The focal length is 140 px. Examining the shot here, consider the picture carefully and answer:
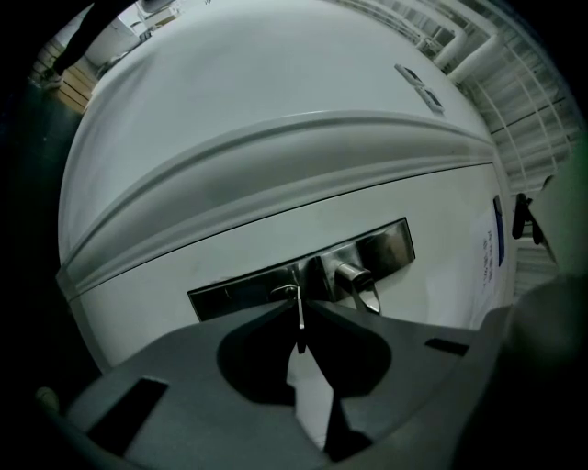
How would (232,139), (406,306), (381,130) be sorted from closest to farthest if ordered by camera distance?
(232,139)
(381,130)
(406,306)

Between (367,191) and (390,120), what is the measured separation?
0.131m

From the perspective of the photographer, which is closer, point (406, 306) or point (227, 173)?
point (227, 173)

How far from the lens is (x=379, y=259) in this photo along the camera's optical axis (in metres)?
0.167

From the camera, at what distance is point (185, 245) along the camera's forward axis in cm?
15.3

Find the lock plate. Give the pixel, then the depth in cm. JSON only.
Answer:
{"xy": [230, 296], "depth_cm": 14.7}

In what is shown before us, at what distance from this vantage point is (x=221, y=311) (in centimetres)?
14.6

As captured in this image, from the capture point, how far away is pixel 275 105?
14.3 centimetres

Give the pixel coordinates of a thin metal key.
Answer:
(299, 316)

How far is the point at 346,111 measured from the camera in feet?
0.491

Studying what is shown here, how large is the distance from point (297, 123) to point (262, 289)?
8.04 inches

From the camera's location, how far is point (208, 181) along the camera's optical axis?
0.142m

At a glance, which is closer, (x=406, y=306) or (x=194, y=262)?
(x=194, y=262)

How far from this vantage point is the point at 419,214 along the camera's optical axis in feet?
0.610

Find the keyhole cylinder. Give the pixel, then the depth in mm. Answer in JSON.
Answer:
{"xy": [283, 292], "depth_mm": 151}

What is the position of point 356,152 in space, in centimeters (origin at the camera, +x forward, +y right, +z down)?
(16.3, 8.1, -10.9)

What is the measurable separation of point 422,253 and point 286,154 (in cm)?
26.0

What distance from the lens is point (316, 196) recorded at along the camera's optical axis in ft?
0.559

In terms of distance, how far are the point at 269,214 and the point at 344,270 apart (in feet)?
0.355

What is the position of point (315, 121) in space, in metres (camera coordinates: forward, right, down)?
(0.146, 0.025, -0.141)

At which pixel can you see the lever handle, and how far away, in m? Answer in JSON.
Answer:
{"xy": [357, 283], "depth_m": 0.118}
